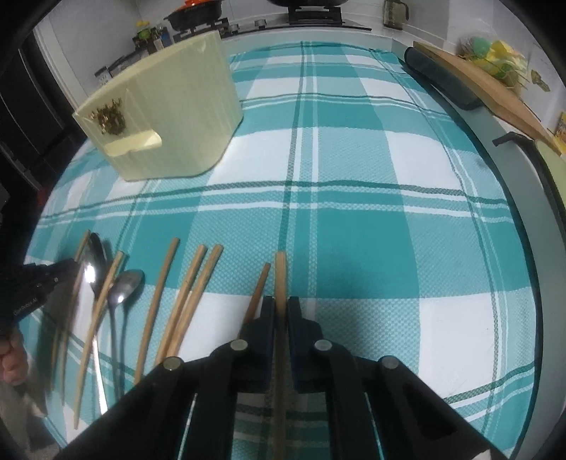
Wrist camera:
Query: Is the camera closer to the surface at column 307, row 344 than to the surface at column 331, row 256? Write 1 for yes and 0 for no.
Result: 1
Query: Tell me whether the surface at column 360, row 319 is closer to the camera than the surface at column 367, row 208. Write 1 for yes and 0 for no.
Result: 1
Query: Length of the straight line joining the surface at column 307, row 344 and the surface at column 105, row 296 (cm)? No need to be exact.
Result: 18 cm
